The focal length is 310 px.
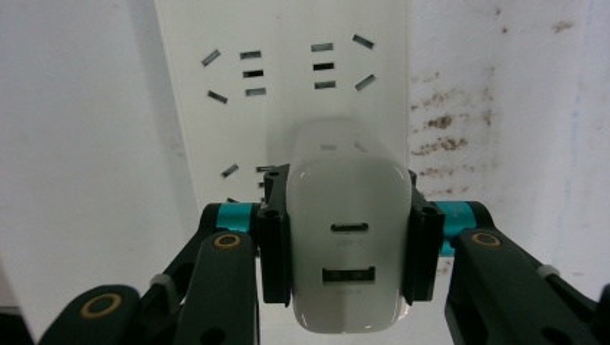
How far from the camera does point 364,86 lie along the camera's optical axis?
0.11 meters

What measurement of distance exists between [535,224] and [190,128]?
0.17 m

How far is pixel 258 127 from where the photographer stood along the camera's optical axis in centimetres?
11.7

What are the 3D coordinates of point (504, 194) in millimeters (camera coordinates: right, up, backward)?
(97, -11, -151)

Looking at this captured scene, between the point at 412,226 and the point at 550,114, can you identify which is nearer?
the point at 412,226

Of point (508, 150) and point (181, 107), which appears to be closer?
point (181, 107)

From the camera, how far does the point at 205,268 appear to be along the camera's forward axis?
6.2 centimetres

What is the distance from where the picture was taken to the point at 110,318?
5.1 centimetres

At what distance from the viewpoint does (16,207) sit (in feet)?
0.54

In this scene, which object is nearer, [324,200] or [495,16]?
[324,200]

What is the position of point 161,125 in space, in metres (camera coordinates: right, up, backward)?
(-0.067, 0.022, -0.147)

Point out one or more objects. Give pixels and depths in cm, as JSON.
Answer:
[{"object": "white USB charger", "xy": [348, 249], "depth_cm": 8.1}]

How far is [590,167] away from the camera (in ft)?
0.48

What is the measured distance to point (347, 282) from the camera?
84 millimetres

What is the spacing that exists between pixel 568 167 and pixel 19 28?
0.843ft

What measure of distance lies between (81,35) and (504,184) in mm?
206

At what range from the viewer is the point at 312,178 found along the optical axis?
7.6 centimetres

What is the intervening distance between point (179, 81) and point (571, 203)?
0.610 ft
